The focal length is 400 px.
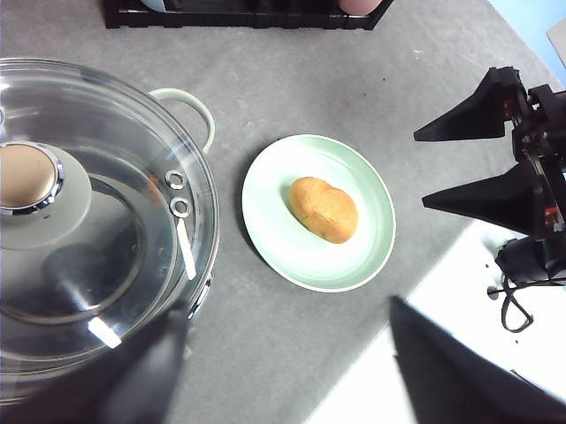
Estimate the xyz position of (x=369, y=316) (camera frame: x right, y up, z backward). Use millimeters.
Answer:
(91, -128, -488)

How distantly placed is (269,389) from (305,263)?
14.3cm

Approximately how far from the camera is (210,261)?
30.3 centimetres

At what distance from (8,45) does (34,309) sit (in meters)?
0.31

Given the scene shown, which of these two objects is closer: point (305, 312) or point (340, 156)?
point (305, 312)

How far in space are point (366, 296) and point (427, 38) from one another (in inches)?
18.99

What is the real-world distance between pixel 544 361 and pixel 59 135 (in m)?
0.64

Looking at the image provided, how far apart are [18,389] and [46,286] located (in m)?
0.13

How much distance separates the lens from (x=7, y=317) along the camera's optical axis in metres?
0.33

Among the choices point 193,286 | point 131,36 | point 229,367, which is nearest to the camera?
point 193,286

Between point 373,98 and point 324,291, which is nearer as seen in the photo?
point 324,291

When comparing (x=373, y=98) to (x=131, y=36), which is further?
(x=373, y=98)

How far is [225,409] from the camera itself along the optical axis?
400 mm

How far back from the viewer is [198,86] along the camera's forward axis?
1.700 ft

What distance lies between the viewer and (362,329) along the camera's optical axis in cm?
47.9

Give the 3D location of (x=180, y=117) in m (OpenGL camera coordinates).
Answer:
(-0.138, 0.115, -0.488)

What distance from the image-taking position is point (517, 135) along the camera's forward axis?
283mm

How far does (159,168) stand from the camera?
1.150 feet

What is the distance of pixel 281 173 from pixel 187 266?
0.24 m

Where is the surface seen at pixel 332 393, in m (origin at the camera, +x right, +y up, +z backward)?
(0.041, -0.199, -0.440)

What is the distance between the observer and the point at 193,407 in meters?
0.39

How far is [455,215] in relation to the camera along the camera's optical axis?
1.935 ft

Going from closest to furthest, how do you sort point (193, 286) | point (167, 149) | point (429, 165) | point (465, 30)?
point (193, 286)
point (167, 149)
point (429, 165)
point (465, 30)
